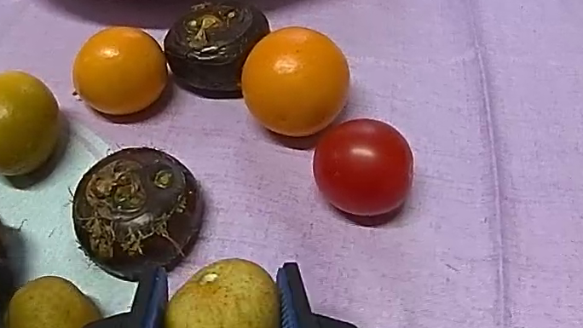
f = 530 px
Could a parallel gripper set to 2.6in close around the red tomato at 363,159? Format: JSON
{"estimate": true}
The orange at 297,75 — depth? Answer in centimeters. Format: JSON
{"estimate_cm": 16.8}
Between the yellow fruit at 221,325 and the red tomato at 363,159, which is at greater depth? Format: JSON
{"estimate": "red tomato"}
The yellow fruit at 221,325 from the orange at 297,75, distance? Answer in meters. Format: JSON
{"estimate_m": 0.092}
